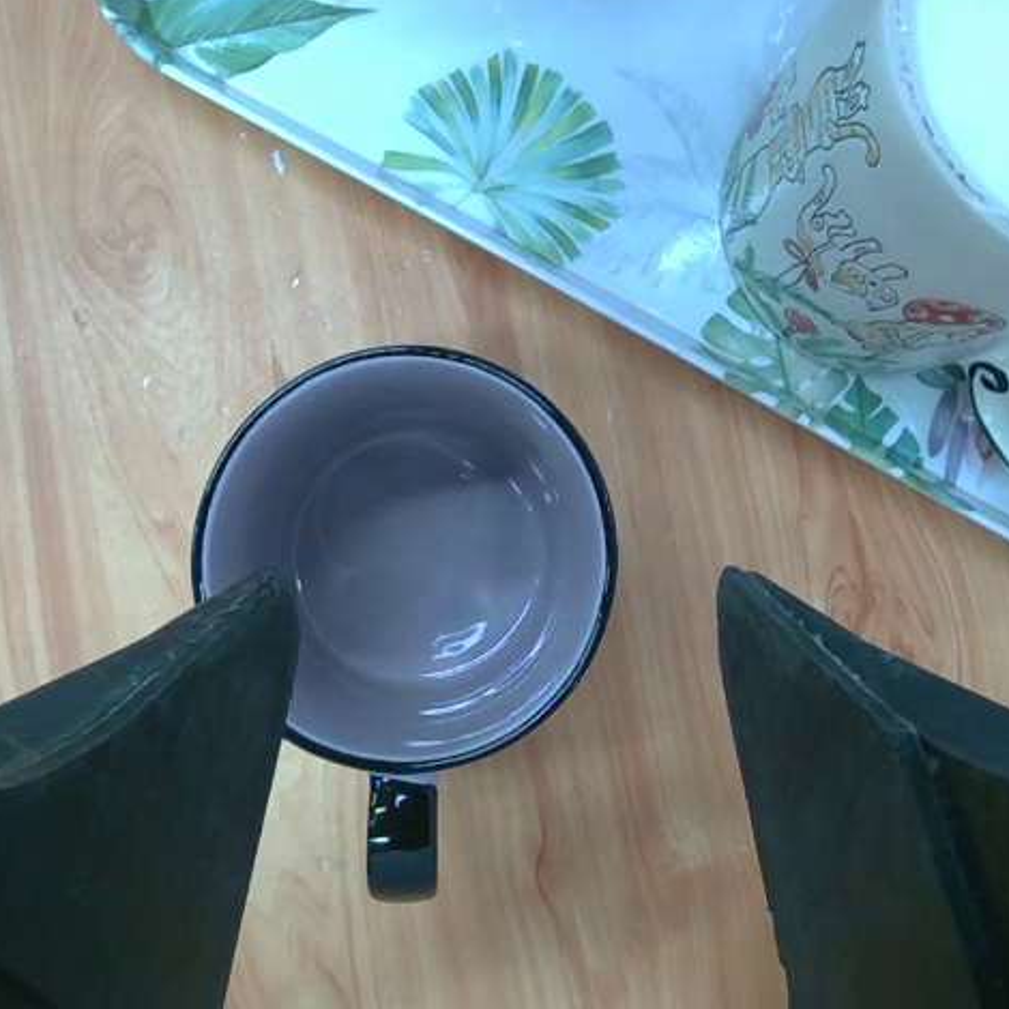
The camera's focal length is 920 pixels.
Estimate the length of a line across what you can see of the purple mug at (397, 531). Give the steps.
Physical span ≈ 8.8 cm
Edges: (305, 375), (519, 737)
Apparent span = √((519 − 305)² + (737 − 375)²) = 421 px
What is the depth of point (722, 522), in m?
0.29
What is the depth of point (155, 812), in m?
0.09
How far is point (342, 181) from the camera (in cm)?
28.4
